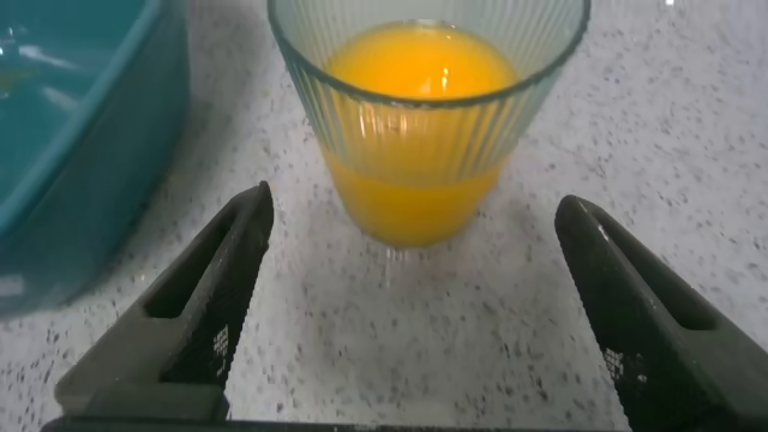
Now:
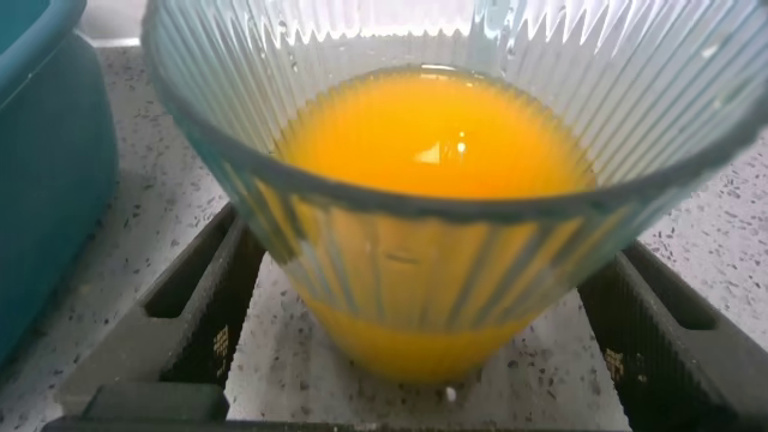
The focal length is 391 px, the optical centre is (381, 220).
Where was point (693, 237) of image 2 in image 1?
[625, 160]
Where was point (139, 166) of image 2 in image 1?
[203, 90]
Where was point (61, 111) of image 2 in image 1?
[167, 45]
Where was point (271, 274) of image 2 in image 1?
[307, 173]
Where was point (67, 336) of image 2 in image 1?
[166, 209]
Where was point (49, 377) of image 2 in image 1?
[158, 233]
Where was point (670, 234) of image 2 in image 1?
[608, 157]
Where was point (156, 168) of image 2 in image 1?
[215, 92]
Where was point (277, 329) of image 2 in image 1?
[311, 210]
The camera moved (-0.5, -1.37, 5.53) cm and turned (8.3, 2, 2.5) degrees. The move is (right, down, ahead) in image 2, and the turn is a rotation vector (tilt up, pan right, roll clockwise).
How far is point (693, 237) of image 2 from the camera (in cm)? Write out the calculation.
In image 1: (625, 160)
Lens distortion: small
Without the rotation = (625, 160) rotated by (-8.3, -2, -2.5) degrees = (602, 208)
Shift in x = 602 − 693 = -91 px
Pixels from centre = 602 − 381 = 221 px
Depth = (focal length × move right − pixels from centre × move ahead) ÷ shift = (391 × (-0.5) − 221 × 5.53) ÷ (-91) = (-195.5 − 1222.13) ÷ (-91) = -1417.63 ÷ (-91) = 15.6 cm
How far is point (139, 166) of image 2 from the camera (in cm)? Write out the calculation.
In image 1: (203, 90)
Lens distortion: small
Without the rotation = (203, 90) rotated by (-8.3, -2, -2.5) degrees = (189, 157)
Shift in x = 189 − 139 = 50 px
Pixels from centre = 189 − 381 = -192 px
Depth = (focal length × move right − pixels from centre × move ahead) ÷ shift = (391 × (-0.5) − (-192) × 5.53) ÷ 50 = (-195.5 − (-1061.76)) ÷ 50 = 866.26 ÷ 50 = 17.3 cm
